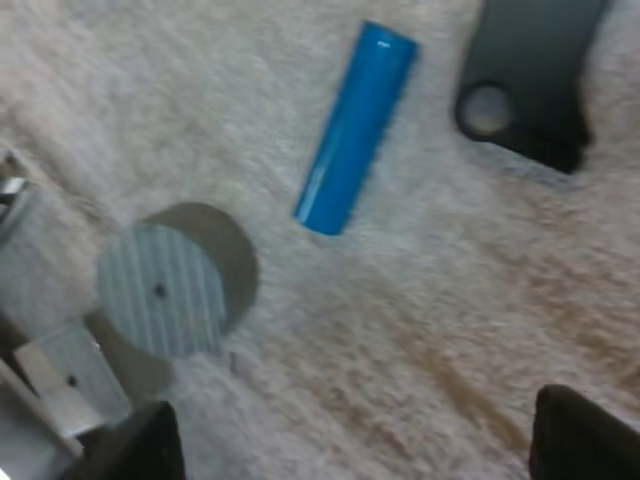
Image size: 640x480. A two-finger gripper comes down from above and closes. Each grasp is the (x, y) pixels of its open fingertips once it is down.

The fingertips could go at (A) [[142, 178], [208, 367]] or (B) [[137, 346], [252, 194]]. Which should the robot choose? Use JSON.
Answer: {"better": "A", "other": "blocked"}

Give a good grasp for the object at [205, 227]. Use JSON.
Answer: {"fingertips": [[139, 190], [242, 354]]}

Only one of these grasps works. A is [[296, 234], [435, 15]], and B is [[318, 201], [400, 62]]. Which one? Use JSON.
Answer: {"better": "A", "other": "too_narrow"}

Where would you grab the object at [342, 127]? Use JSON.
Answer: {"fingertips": [[301, 108], [414, 160]]}

